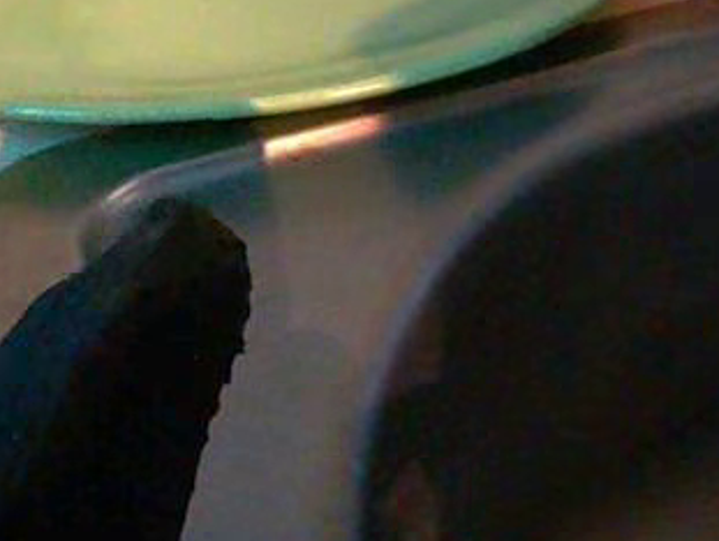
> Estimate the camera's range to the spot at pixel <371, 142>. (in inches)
7.5 inches
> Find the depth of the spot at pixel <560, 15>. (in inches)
7.8 inches
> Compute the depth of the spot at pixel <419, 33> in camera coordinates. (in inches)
8.2 inches
